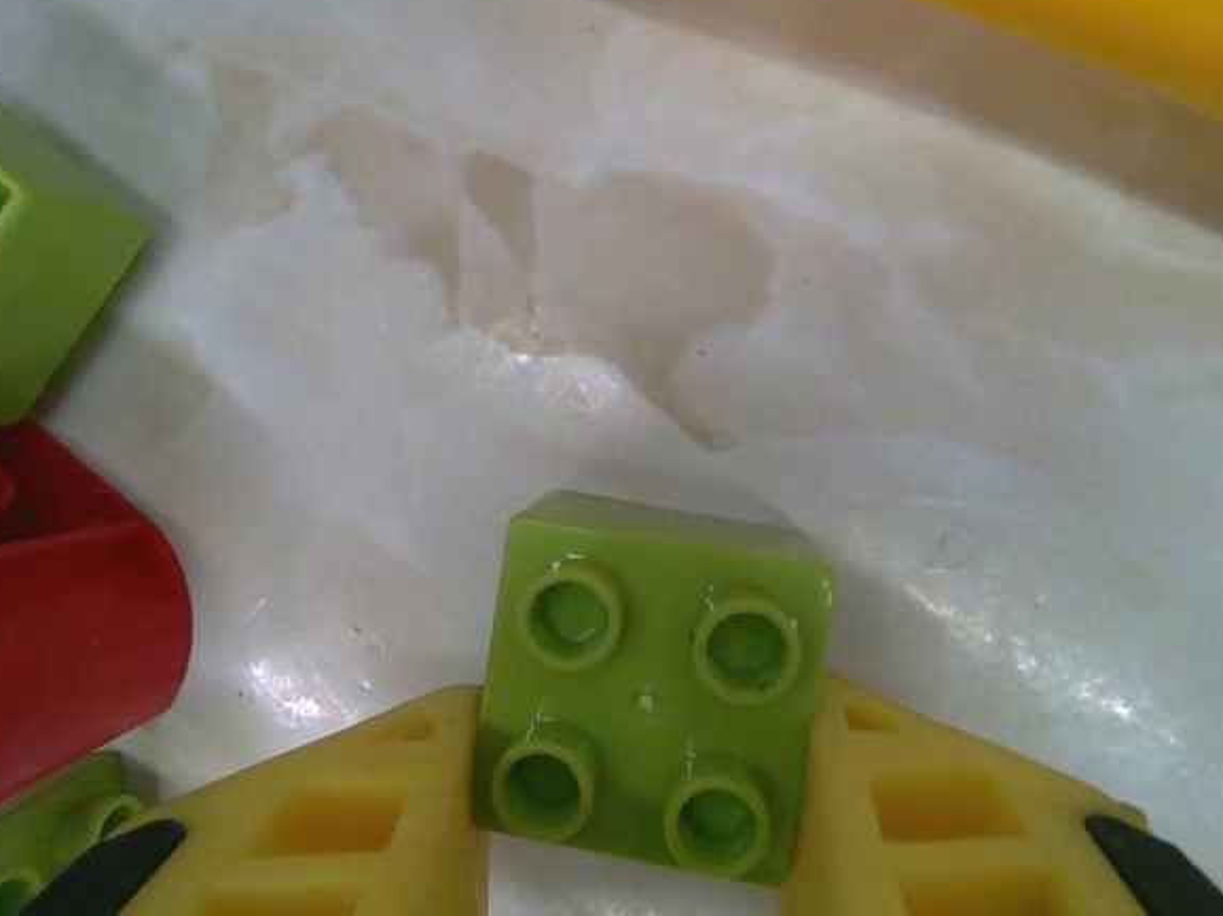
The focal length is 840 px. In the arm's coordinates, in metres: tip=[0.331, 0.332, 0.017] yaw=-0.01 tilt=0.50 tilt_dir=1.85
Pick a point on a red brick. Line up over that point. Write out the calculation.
Red brick: pixel (41, 642)
Where the gripper would land: (617, 731)
Error right in the image ~ -0.056 m
Error up in the image ~ 0.012 m
Image right, in the arm's axes = (cos(yaw), sin(yaw)) = (cos(-0.01), sin(-0.01)) = (1.000, -0.010)
Image up, in the arm's axes = (-sin(yaw), cos(yaw)) = (0.010, 1.000)
Move = error right * image right + error up * image up = -0.056 * (1.000, -0.010) + 0.012 * (0.010, 1.000) = (-0.056, 0.013) m
Goal = tip + move = (0.331, 0.332) + (-0.056, 0.013) = (0.275, 0.345) m
Distance to move = sqrt((-0.056)**2 + 0.013**2) = 0.057 m
Lined up to begin with (within 0.02 m)? 0.057 >= 0.02, so no
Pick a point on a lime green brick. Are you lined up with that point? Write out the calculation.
Lime green brick: pixel (654, 694)
Where the gripper would land: (617, 731)
Error right in the image ~ 0.006 m
Error up in the image ~ 0.009 m
Image right, in the arm's axes = (cos(yaw), sin(yaw)) = (cos(-0.01), sin(-0.01)) = (1.000, -0.010)
Image up, in the arm's axes = (-sin(yaw), cos(yaw)) = (0.010, 1.000)
Move = error right * image right + error up * image up = 0.006 * (1.000, -0.010) + 0.009 * (0.010, 1.000) = (0.006, 0.009) m
Goal = tip + move = (0.331, 0.332) + (0.006, 0.009) = (0.337, 0.341) m
Distance to move = sqrt(0.006**2 + 0.009**2) = 0.011 m
Lined up (within 0.02 m)? 0.011 < 0.02, so yes
